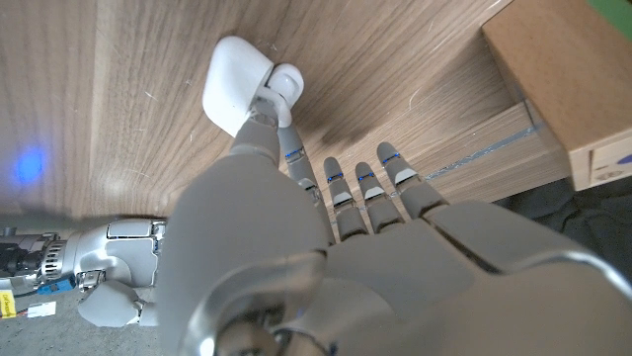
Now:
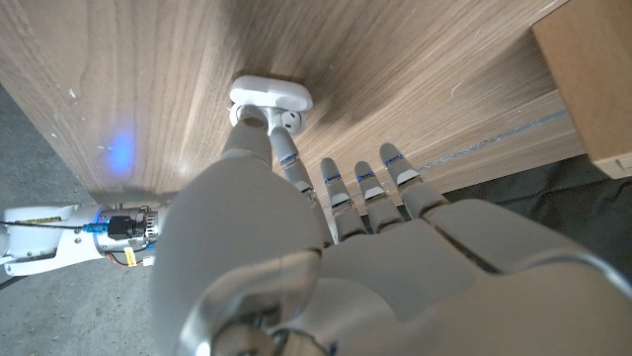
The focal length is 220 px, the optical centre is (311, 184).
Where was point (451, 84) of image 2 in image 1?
[409, 91]
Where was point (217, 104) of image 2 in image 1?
[131, 85]
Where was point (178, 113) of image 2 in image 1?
[75, 93]
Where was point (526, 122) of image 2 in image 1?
[481, 147]
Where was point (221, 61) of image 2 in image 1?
[127, 17]
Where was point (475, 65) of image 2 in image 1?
[431, 69]
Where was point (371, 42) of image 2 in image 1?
[318, 18]
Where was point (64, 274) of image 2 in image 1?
out of view
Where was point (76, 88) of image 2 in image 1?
out of view
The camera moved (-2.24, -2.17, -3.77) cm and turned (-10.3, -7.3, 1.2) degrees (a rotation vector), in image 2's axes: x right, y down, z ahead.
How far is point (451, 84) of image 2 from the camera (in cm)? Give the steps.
Match in image 1: (409, 91)
Lens distortion: small, but non-square pixels can throw off triangulation
Estimated depth ~ 19.0 cm
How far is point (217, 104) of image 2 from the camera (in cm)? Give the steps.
Match in image 1: (131, 85)
Lens distortion: small, but non-square pixels can throw off triangulation
Estimated depth ~ 18.2 cm
